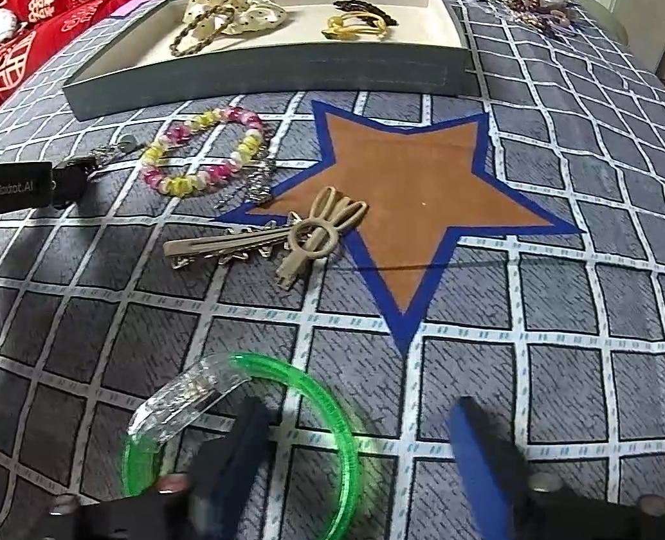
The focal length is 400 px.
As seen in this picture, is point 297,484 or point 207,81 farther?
point 207,81

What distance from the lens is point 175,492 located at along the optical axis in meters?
0.07

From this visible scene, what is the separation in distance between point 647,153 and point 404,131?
17.9 cm

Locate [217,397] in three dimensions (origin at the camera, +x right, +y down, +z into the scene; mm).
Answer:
(-39, 42, 125)

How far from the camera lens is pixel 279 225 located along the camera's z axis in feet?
0.56

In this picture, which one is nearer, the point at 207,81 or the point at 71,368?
the point at 71,368

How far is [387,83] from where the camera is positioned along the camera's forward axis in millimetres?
228

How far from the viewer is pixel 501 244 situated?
15.8cm

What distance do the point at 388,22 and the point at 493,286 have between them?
27.7cm

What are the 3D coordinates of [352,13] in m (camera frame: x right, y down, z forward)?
(0.014, -0.227, 0.294)

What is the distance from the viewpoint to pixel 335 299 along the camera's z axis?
0.15 metres

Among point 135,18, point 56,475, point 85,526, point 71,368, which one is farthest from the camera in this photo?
point 135,18

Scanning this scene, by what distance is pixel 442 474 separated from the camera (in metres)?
0.11

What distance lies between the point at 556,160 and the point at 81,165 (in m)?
0.28

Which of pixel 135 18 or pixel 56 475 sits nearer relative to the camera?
pixel 56 475

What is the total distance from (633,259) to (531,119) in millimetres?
113

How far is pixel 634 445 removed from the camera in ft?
0.34

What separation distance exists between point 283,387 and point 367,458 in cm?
3.7

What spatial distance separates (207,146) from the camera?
8.27 inches

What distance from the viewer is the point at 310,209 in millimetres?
176

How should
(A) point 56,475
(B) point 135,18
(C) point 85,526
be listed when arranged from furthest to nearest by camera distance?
(B) point 135,18 > (A) point 56,475 > (C) point 85,526

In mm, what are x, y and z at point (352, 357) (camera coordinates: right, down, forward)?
(7, 30, 134)

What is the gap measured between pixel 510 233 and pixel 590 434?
92 millimetres
